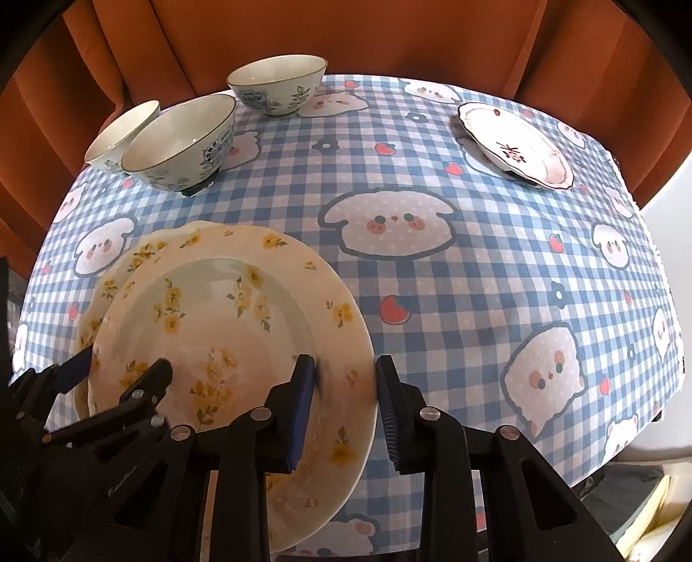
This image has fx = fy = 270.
- How much farther than the spot at pixel 130,389 is the spot at pixel 320,211 from the camera? Round it. Write numbers in words.
- Twelve centimetres
- How much farther than the spot at pixel 305,303 is the spot at pixel 366,237 from the camera? Round it. Write numbers in words.
- Nine centimetres
- How much farther than the spot at pixel 229,416 is the spot at pixel 502,251 from the camera? Round it. Write numbers in words.
- Eight centimetres
- depth of the spot at pixel 454,103
Round it. Write numbers in words.
- Thirty-two centimetres
- Tell me how far it is between the spot at pixel 454,103 and the spot at pixel 502,251. Round it. Write numbers in words.
- Thirty centimetres
